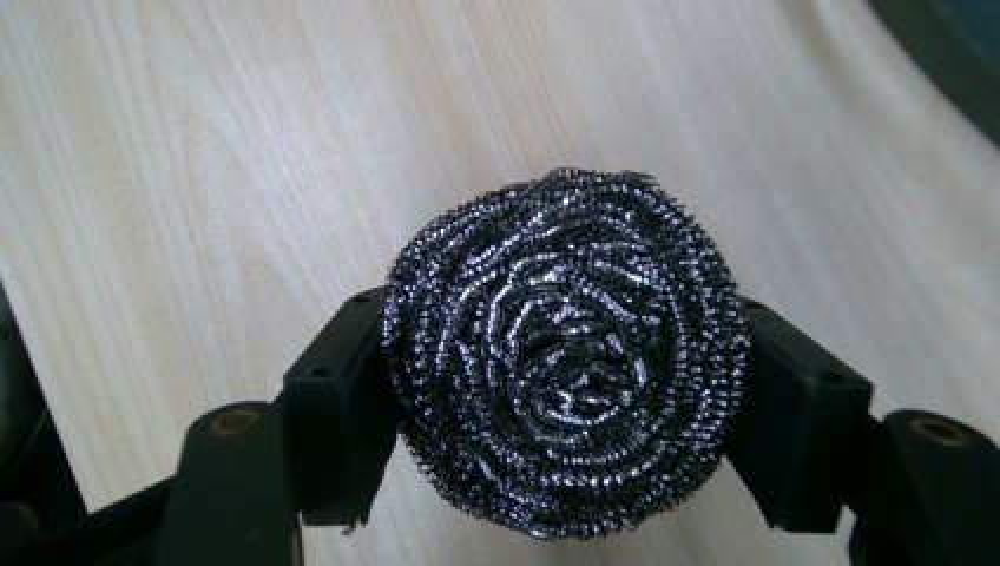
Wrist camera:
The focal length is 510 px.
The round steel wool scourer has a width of 4.5 cm.
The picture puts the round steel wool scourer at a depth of 6.1 cm.
